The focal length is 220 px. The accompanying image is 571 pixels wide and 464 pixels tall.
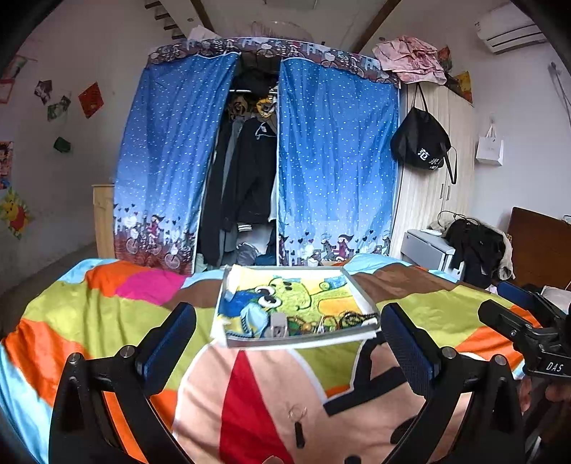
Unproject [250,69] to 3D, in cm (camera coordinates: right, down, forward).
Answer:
(-20.1, -94.5, 101.1)

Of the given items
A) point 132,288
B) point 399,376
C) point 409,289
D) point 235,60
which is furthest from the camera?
point 235,60

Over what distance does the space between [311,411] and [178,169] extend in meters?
1.16

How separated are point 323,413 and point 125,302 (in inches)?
20.97

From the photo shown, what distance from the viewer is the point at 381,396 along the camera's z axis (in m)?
0.31

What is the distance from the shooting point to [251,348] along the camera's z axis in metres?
0.38

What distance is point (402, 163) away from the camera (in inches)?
43.81

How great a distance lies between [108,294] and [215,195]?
74.1 centimetres

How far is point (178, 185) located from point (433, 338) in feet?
4.08

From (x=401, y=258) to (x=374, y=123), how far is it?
32.83 inches

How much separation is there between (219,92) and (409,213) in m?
1.29

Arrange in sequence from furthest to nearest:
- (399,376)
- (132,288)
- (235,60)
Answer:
1. (235,60)
2. (132,288)
3. (399,376)

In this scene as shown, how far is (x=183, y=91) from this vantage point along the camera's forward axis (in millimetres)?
928

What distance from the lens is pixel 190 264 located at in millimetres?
1170

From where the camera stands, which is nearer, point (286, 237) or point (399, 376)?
point (399, 376)

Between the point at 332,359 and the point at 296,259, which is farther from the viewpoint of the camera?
the point at 296,259

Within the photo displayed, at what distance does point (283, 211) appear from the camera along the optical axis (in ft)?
3.65

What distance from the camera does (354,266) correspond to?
773 mm

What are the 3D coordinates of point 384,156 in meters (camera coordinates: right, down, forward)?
(0.535, -0.414, 1.065)

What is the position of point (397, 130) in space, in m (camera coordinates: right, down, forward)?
(0.641, -0.590, 1.053)

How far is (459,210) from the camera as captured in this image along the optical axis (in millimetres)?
1210

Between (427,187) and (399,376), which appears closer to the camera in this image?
(399,376)

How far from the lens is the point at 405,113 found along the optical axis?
1.05 meters
